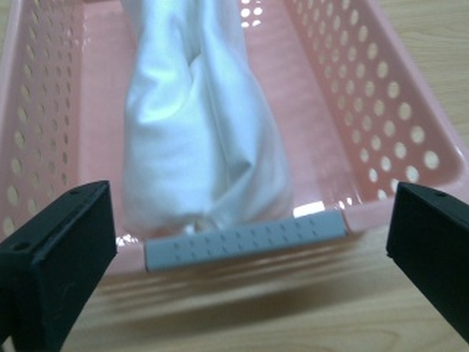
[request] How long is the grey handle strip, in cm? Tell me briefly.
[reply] I'd put the grey handle strip at 7.8 centimetres.
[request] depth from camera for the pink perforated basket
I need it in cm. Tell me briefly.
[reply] About 20.1 centimetres from the camera.
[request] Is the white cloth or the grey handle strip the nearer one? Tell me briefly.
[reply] The grey handle strip is nearer the lens.
